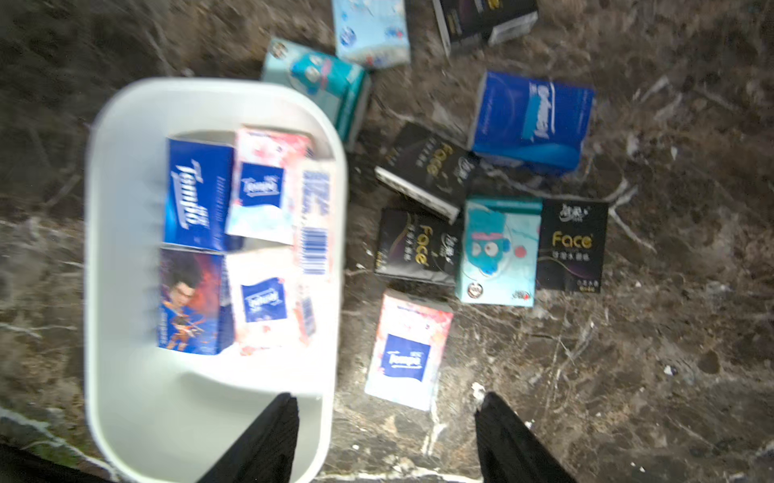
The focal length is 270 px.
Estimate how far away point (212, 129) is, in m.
0.200
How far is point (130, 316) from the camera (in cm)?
20.1
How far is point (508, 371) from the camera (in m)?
0.225
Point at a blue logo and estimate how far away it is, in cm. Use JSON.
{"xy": [408, 351], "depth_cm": 20.1}
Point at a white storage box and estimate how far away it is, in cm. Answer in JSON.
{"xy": [125, 209], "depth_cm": 18.7}
